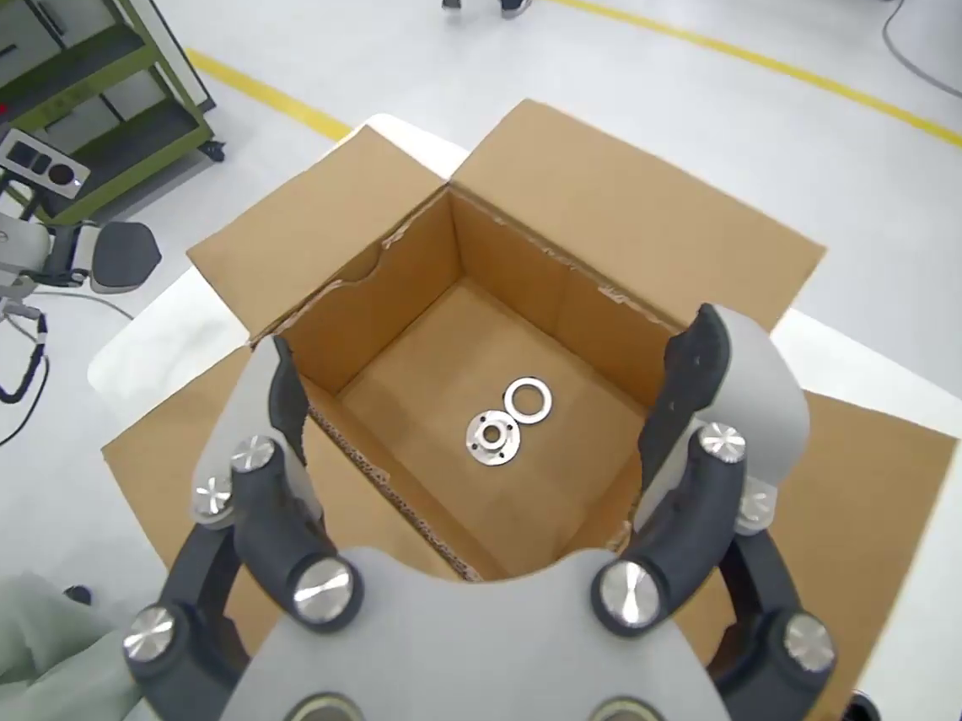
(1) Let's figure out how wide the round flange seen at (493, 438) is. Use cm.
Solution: Maybe 5.7 cm.
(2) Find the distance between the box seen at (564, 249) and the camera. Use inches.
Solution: Looks like 13.8 in.
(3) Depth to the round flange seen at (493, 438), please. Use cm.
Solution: 42.6 cm from the camera.
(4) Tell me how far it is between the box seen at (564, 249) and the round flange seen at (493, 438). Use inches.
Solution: Close to 8.3 in.
